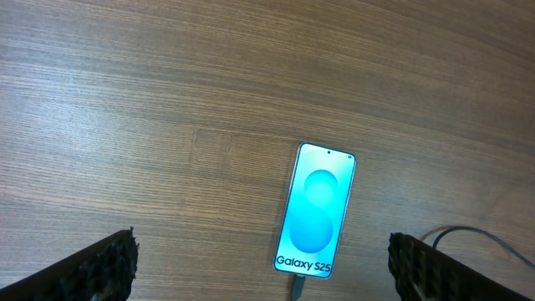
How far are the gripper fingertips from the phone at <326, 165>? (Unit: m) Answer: 0.226m
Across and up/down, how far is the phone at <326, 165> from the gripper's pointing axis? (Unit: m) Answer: 0.067m to the right, then 0.079m down
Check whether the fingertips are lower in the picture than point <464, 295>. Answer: no
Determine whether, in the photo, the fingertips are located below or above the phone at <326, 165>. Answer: below
